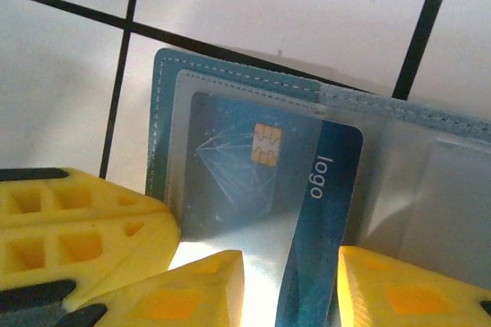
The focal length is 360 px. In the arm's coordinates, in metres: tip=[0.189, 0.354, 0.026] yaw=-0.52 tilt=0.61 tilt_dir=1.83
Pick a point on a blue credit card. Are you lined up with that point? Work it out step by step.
Blue credit card: pixel (262, 160)
Where the gripper would land if it went straight down: (297, 260)
Offset right in the picture ≈ -0.010 m
Offset up in the picture ≈ 0.028 m
Picture right, in the arm's axes = (cos(yaw), sin(yaw)) = (cos(-0.52), sin(-0.52)) = (0.868, -0.497)
Picture up, in the arm's axes = (-sin(yaw), cos(yaw)) = (0.497, 0.868)
Move = offset right · picture right + offset up · picture up = -0.010 · (0.868, -0.497) + 0.028 · (0.497, 0.868) = (0.005, 0.029) m
Target = tip + move = (0.189, 0.354) + (0.005, 0.029) = (0.194, 0.383) m
Distance to move = √(0.005² + 0.029²) = 0.029 m
Lined up (within 0.02 m)? 0.029 ≥ 0.02, so no
